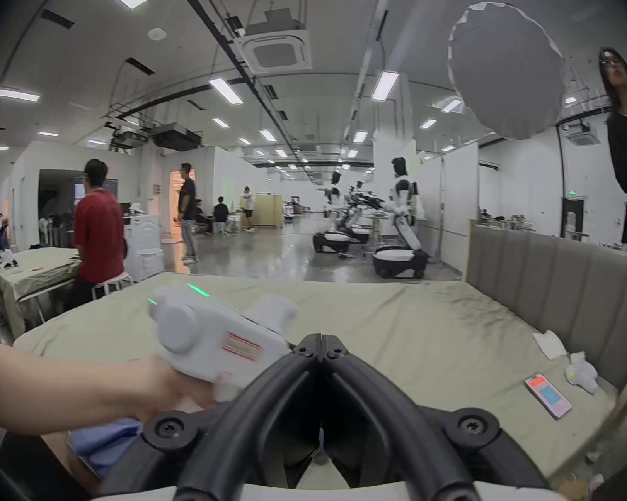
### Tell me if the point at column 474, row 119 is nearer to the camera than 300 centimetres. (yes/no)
No.

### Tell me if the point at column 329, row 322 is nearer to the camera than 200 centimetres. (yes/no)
Yes.

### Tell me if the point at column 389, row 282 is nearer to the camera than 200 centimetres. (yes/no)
No.

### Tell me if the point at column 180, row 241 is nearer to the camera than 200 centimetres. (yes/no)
No.

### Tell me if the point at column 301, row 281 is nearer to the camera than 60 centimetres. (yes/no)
No.

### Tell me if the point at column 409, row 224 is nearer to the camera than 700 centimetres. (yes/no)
Yes.

